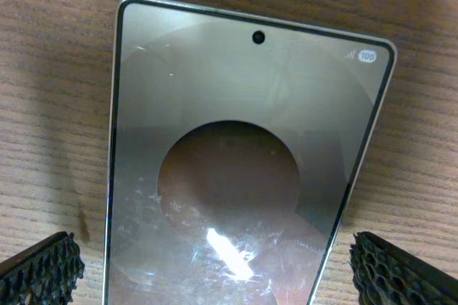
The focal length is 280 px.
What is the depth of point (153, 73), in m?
0.083
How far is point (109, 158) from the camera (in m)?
0.091
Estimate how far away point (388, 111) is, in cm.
8.9
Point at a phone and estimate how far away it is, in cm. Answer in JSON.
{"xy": [248, 91], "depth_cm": 8.5}
